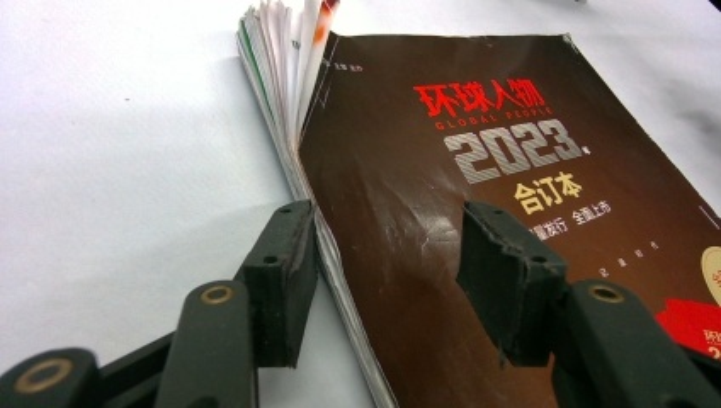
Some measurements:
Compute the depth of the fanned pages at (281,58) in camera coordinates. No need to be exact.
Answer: 12 cm.
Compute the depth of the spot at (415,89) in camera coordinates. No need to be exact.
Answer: 16 cm.
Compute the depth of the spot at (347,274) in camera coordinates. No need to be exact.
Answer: 11 cm.
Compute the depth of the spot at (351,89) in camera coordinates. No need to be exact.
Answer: 14 cm.
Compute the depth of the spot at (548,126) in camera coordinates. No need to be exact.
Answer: 18 cm.
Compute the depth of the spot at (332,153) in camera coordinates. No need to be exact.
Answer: 12 cm.
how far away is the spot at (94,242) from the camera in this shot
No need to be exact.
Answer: 9 cm.
